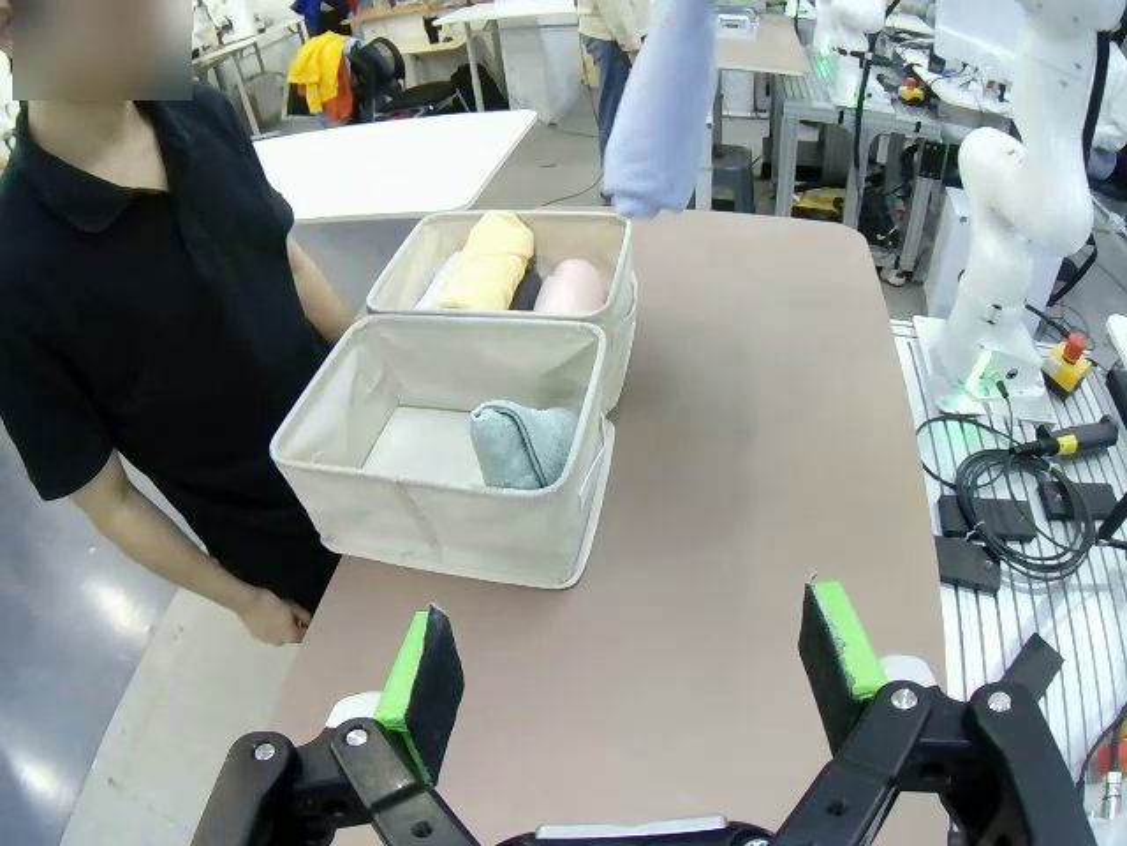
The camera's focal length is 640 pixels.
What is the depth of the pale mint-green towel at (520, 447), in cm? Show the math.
Real size ≈ 6.5 cm
Opposite edges: (516, 487), (525, 407)
Size in pixels = √((525 - 516)² + (487 - 407)²) = 81 px
Depth = focal length × real size / size in pixels = 640 × 6.5 / 81 = 51.4 cm
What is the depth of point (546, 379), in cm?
68.1
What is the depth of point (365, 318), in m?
0.675
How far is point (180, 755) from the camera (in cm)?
126.6
